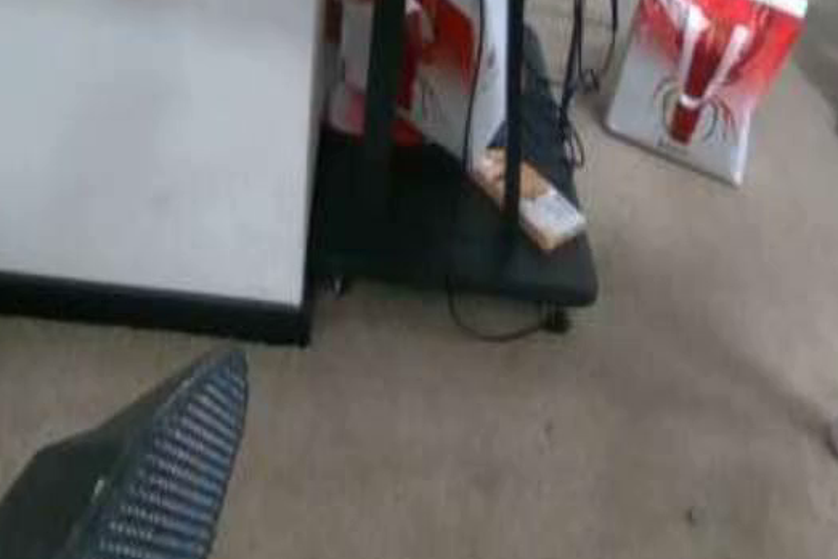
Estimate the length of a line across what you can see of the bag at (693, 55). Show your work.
Actual span ≈ 27.3 cm
Edges: (631, 31), (768, 86)
Apparent span = sqrt((768 - 631)^2 + (86 - 31)^2) = 148 px
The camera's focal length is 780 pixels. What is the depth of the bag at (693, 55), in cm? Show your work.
Distance = focal length * actual span / apparent span = 780 * 27.3 / 148 = 143.9 cm
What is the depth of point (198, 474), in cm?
10.5
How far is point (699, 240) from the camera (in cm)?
144.1
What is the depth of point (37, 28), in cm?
80.4
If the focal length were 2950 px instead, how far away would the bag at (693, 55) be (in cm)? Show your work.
Distance = focal length * actual span / apparent span = 2950 * 27.3 / 148 = 544.2 cm
